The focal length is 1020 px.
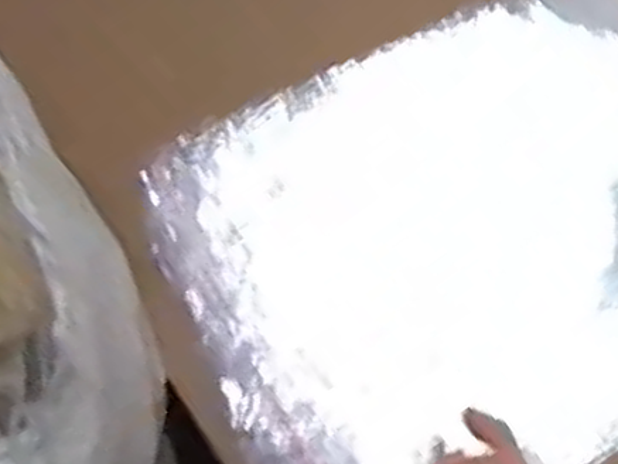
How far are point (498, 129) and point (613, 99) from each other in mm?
87

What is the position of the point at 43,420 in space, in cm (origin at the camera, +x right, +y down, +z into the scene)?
(-12.0, 8.7, 48.2)

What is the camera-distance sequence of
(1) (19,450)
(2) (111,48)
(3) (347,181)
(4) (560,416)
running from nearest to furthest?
(1) (19,450) → (4) (560,416) → (3) (347,181) → (2) (111,48)

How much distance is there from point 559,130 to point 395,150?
0.398 ft

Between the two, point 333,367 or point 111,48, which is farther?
point 111,48

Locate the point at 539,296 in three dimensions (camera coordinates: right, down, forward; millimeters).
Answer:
(160, 44, 695)

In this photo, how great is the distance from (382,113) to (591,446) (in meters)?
0.279

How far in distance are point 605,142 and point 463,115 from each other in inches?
4.18

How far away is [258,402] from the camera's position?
27.21 inches

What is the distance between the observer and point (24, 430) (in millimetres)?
481

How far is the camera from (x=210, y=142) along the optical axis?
0.750 metres

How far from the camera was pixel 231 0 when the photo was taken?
34.57 inches

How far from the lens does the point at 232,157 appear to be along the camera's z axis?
29.34 inches

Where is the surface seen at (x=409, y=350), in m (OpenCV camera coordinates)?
(0.068, 0.081, 0.691)

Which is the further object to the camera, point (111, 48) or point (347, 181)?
point (111, 48)

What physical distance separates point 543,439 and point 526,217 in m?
0.161

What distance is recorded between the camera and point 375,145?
739mm

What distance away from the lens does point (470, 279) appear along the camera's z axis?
2.317ft

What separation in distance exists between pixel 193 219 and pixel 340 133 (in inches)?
4.76

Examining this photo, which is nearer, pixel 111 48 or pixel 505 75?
pixel 505 75

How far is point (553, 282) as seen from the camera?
69.7cm

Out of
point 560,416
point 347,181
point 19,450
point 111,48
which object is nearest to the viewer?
point 19,450

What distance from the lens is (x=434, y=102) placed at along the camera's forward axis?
0.745 m
